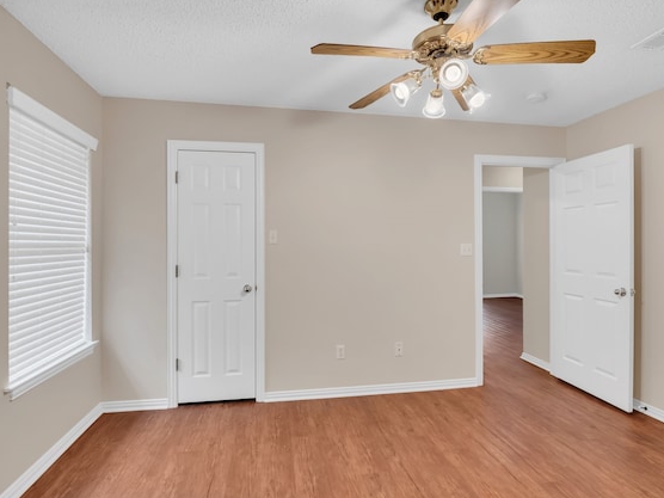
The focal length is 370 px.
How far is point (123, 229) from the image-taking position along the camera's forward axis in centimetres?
289

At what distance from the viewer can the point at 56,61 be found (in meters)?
2.26

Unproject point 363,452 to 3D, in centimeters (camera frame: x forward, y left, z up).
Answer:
(230, -20, -125)

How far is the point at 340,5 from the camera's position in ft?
5.70

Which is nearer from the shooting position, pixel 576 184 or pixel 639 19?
pixel 639 19

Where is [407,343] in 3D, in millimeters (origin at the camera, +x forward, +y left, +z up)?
(3272, -668, -828)

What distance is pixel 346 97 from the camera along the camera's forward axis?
112 inches

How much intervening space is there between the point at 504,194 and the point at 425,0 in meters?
7.54

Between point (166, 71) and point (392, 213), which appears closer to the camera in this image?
point (166, 71)

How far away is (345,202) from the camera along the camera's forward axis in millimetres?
3179

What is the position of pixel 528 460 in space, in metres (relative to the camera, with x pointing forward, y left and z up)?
(2.19, -1.16, -1.25)

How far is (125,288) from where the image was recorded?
9.49ft

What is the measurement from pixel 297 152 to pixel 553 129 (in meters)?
2.46

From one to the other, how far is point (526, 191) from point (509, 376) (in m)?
1.94

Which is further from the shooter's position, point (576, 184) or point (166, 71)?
point (576, 184)

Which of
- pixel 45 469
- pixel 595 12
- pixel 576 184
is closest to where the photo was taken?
pixel 595 12

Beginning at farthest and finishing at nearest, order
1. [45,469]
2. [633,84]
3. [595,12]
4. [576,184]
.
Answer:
[576,184] → [633,84] → [45,469] → [595,12]

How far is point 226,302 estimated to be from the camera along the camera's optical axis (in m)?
3.02

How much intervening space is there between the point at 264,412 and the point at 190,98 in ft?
8.10

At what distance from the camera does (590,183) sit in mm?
3110

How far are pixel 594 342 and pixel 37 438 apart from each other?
3.92 metres

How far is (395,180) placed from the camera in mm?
3262

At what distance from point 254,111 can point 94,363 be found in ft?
7.42
